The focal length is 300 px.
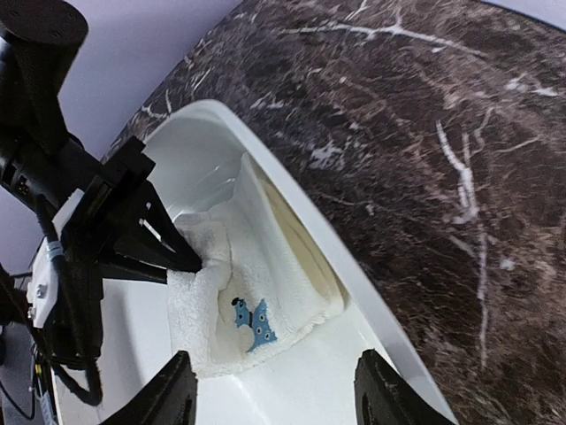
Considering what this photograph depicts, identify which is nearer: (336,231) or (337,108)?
(336,231)

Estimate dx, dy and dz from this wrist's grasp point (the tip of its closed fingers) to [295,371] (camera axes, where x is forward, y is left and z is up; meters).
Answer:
(0.091, -0.014, -0.054)

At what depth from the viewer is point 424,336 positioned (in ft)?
0.498

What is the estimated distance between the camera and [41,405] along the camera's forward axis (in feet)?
1.110

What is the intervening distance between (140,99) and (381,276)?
55.3cm

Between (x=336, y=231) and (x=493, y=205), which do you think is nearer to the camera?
(x=493, y=205)

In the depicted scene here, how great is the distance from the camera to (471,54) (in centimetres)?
19.9

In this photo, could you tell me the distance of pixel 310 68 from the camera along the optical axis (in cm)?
29.1

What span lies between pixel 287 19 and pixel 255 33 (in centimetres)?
5.4

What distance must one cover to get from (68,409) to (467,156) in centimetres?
37.5

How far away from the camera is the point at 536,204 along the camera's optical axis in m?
0.140

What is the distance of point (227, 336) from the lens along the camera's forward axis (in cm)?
18.5

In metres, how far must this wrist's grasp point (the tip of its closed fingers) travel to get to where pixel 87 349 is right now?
0.081

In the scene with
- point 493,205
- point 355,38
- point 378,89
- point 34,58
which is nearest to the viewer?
point 34,58

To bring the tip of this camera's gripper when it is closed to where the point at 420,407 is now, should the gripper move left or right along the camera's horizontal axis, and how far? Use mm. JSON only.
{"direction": "right", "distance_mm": 37}

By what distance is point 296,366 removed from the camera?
18.5 centimetres

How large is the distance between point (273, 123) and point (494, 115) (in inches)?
7.79

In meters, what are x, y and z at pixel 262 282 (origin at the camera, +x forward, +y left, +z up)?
(0.209, 0.009, -0.048)

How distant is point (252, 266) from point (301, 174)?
8.4cm

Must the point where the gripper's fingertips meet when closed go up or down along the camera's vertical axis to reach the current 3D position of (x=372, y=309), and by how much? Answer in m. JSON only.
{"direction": "up", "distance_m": 0.018}

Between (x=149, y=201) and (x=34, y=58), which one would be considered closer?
(x=34, y=58)

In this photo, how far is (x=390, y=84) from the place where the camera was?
232 mm

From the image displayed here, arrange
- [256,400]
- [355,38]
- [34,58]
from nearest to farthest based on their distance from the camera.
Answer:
[34,58] < [256,400] < [355,38]

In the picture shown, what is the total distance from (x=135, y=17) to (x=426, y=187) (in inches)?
21.62

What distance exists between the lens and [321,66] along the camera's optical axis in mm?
284

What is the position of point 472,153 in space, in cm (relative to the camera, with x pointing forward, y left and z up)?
(17.5, -13.5, 4.1)

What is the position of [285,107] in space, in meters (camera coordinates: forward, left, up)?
(0.287, -0.010, 0.104)
